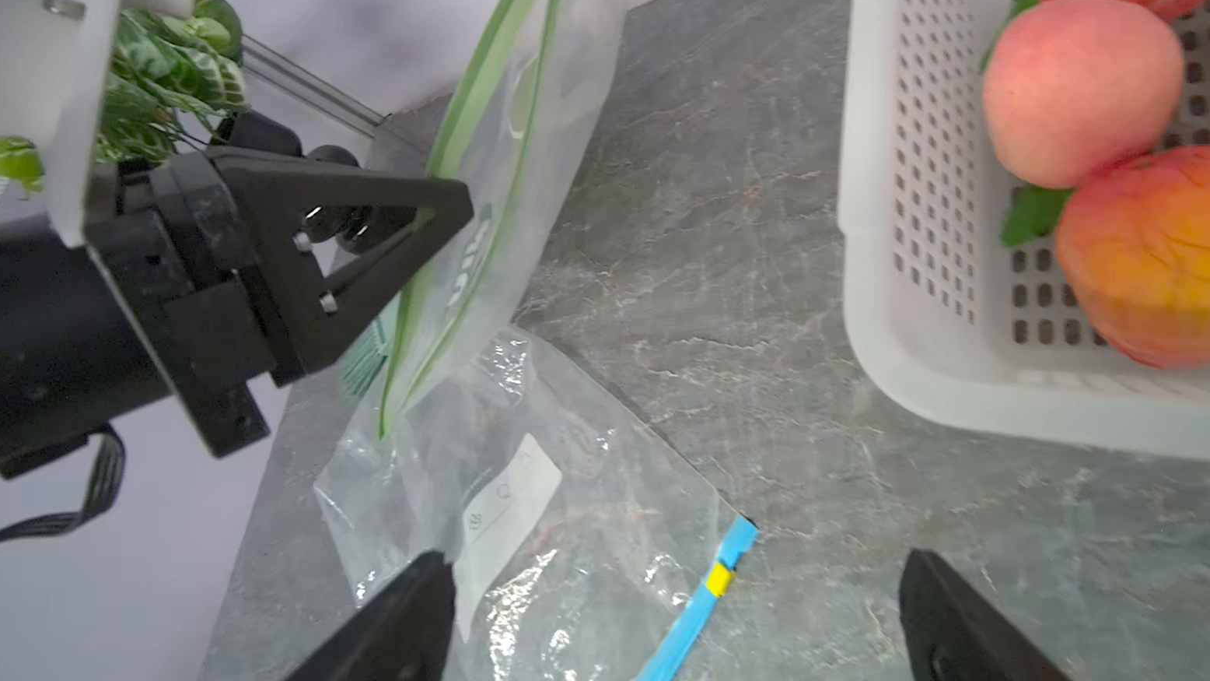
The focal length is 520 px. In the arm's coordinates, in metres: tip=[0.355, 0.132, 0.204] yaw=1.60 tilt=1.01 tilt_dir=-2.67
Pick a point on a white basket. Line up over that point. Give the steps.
White basket: at (972, 338)
Spot straight below the gripper: (907, 558)
Offset right in the image ≈ 0.045 m
Offset up in the image ≈ 0.084 m
Image right, in the arm's axes = (cos(yaw), sin(yaw)) = (cos(1.60), sin(1.60)) = (-0.029, 1.000)
Image up, in the arm's axes = (-sin(yaw), cos(yaw)) = (-1.000, -0.029)
Move = offset right * image right + offset up * image up = 0.045 * (-0.029, 1.000) + 0.084 * (-1.000, -0.029) = (-0.085, 0.043) m
New position = tip + move = (0.355, 0.132) + (-0.085, 0.043) = (0.270, 0.175) m
Length of the move = sqrt((-0.085)^2 + 0.043^2) = 0.095 m
Lined up already (within 0.02 m)? 0.095 >= 0.02, so no
